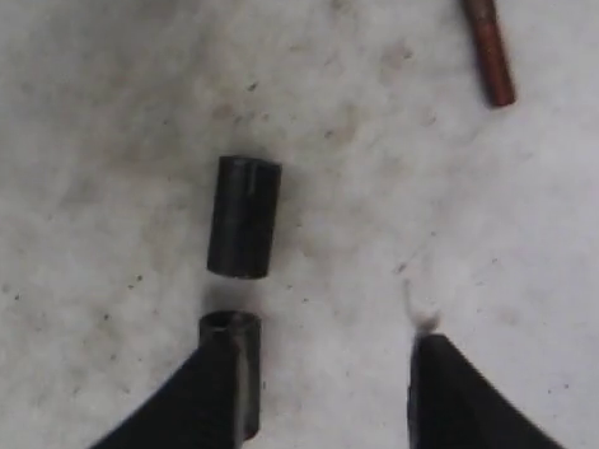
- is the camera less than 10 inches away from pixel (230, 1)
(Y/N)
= Y.
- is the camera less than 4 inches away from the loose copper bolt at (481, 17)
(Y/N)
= N.
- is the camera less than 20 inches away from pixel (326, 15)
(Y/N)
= Y.
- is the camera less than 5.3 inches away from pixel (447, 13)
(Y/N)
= N.
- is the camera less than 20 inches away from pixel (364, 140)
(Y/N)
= Y.
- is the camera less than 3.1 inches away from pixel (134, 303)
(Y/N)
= N.
